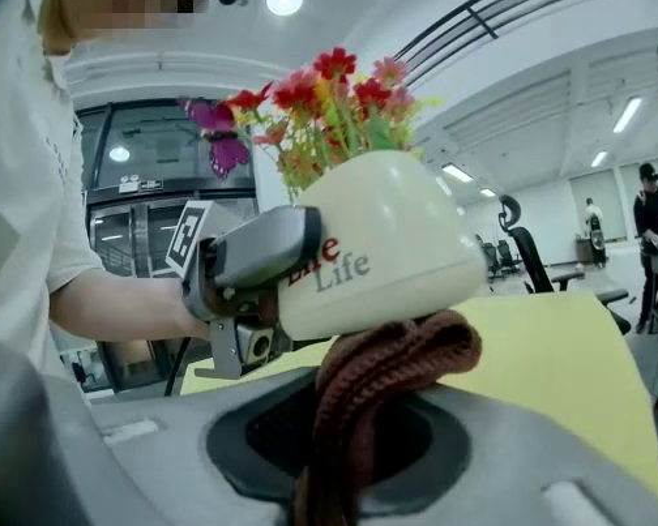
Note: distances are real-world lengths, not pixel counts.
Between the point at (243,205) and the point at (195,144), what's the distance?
1.46 meters
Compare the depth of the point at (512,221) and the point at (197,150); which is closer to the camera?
the point at (512,221)
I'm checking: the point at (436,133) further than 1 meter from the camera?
yes
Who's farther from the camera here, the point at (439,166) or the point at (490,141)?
the point at (439,166)
